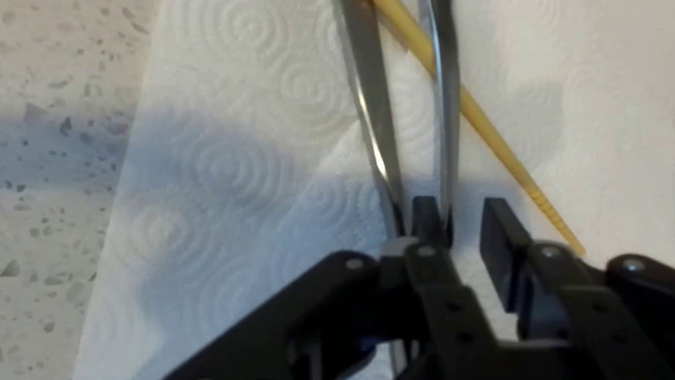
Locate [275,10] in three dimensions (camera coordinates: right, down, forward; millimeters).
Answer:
(-21, -63, 173)

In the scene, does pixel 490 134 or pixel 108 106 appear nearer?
pixel 108 106

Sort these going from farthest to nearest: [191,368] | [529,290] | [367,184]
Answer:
[367,184], [529,290], [191,368]

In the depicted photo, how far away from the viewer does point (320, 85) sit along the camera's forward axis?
18.2 cm

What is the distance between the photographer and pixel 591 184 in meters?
0.256

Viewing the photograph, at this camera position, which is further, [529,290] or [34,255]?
[34,255]

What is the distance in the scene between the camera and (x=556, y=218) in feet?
0.814

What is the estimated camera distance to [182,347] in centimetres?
17.3

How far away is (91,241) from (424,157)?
0.400 ft

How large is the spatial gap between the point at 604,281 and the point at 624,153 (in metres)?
0.178

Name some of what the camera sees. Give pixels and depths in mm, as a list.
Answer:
- wooden chopstick (508,155): 226 mm
- paper towel (252,75): 172 mm

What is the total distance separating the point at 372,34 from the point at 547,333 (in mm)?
124

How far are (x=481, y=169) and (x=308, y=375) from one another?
0.149 m

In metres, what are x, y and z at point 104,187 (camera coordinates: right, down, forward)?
(-0.071, -0.001, 0.157)

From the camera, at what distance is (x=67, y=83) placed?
0.492ft

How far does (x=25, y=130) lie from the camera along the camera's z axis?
147 millimetres

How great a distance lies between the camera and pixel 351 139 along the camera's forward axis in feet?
0.620

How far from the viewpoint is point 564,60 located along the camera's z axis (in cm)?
23.5
